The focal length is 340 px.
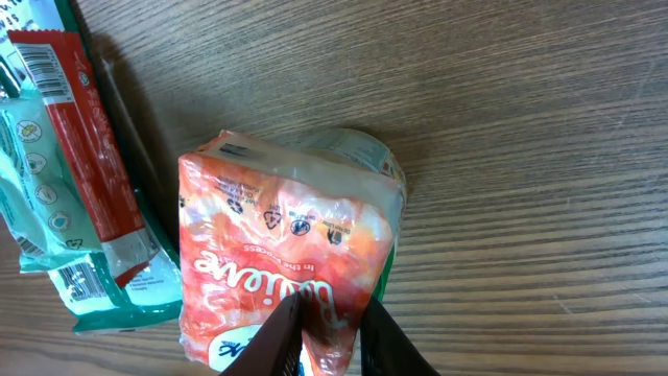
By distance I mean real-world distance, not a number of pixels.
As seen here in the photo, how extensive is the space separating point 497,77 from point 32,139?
0.252m

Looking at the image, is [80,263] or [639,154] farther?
[80,263]

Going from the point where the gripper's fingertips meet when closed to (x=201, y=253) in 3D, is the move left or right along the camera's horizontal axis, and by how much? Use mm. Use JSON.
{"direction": "left", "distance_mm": 34}

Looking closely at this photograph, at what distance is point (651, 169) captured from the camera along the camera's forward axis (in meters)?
0.147

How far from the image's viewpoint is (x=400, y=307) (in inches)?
8.35

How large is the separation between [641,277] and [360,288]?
0.168 meters

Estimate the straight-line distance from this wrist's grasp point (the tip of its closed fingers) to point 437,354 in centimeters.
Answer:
15.8

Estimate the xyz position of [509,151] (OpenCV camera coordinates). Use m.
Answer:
(0.086, -0.017, 0.161)

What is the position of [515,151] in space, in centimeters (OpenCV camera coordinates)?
(8.8, -1.7, 16.0)

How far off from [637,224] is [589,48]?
0.085 metres

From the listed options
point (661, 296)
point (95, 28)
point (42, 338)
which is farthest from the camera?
point (42, 338)

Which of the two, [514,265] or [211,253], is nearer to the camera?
[211,253]

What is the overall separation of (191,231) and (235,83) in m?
0.122

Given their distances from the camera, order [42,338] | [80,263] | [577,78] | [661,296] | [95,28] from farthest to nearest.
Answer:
[42,338] > [80,263] > [95,28] > [661,296] > [577,78]

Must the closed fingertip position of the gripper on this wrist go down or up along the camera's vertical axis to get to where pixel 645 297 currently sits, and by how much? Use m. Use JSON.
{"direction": "down", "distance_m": 0.020}

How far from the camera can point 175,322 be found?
28.4 cm

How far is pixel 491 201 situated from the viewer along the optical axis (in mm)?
172

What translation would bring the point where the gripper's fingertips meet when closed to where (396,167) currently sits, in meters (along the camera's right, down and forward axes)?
(0.031, -0.044, 0.067)

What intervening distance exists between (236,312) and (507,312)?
0.535ft

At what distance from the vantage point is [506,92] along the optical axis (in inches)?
5.99

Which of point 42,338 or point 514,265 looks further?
point 42,338

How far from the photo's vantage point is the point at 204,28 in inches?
7.13

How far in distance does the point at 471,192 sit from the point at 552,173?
0.122 feet

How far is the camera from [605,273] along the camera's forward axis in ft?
0.554

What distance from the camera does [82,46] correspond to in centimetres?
20.0

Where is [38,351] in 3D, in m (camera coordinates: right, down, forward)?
(-0.325, 0.182, 0.373)

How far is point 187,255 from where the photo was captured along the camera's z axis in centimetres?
9.2
